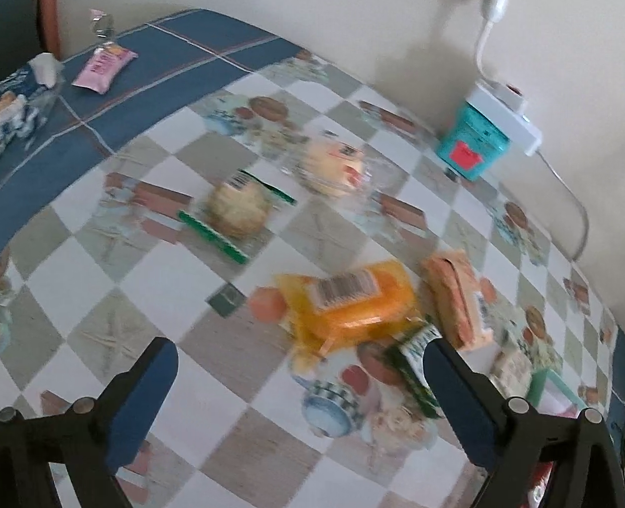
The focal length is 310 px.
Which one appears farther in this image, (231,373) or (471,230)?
(471,230)

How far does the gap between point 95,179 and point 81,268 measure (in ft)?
0.303

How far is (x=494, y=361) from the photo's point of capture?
272 mm

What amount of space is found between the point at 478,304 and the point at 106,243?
1.080 ft

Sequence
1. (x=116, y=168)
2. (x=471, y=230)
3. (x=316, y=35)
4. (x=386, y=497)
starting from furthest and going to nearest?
1. (x=316, y=35)
2. (x=471, y=230)
3. (x=116, y=168)
4. (x=386, y=497)

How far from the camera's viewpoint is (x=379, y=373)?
234 millimetres

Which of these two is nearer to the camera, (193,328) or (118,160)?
(193,328)

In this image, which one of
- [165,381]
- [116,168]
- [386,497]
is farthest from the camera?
[116,168]

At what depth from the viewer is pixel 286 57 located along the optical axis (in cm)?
41.6

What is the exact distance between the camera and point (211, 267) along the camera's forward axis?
0.763ft

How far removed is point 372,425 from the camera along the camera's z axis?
0.692 feet

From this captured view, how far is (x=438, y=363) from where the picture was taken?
96mm

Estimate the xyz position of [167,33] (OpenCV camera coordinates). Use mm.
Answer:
(-241, -376, 381)

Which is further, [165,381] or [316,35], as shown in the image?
[316,35]

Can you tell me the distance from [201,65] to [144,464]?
1.506 ft

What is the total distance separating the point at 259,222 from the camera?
0.243 metres

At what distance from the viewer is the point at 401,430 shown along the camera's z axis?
0.215 m

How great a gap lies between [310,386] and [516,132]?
383 millimetres

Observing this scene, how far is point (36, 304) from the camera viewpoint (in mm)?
168

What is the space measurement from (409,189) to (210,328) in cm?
26.5

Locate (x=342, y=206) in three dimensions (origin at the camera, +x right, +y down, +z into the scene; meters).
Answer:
(0.030, -0.046, 0.301)

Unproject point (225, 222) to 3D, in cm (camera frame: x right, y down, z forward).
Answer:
(-6.8, -2.4, 23.2)

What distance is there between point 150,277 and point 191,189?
0.090 meters
